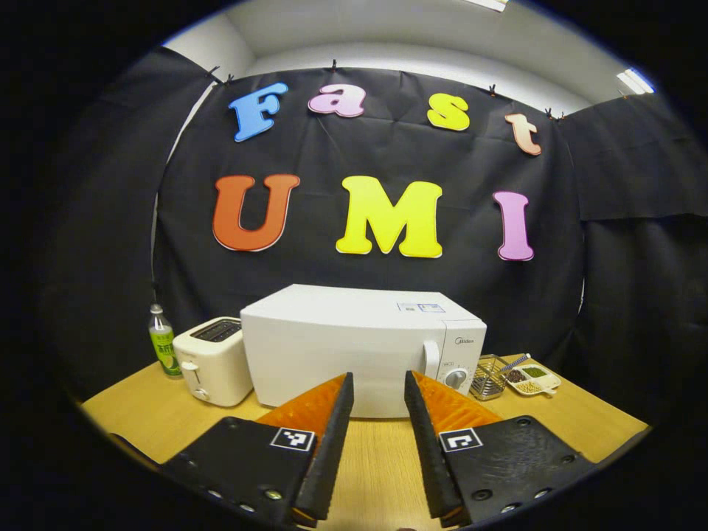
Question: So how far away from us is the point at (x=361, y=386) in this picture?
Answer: Looks like 13.4 inches.

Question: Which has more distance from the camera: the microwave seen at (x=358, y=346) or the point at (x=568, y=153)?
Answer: Looks like the point at (x=568, y=153).

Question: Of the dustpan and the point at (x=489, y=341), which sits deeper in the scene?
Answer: I can't spot any dustpan.

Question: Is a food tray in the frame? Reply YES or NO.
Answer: YES

